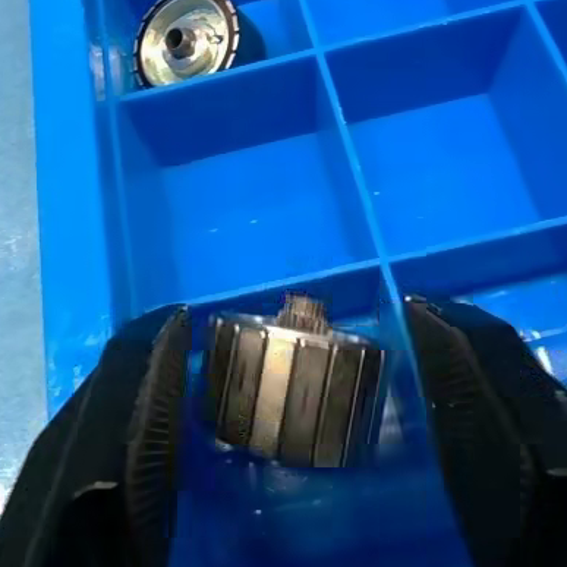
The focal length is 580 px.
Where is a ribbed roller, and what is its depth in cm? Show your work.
Position in the image: (299, 386)
Endpoints: (205, 377), (382, 385)
Size in the image = √((382 − 205)² + (385 − 377)²) = 177 px
Physical size ≈ 3.4 cm
Distance = focal length × physical size / size in the image = 580 × 3.4 / 177 = 11.1 cm
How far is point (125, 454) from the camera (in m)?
0.067
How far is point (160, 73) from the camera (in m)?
0.151
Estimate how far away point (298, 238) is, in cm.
15.1
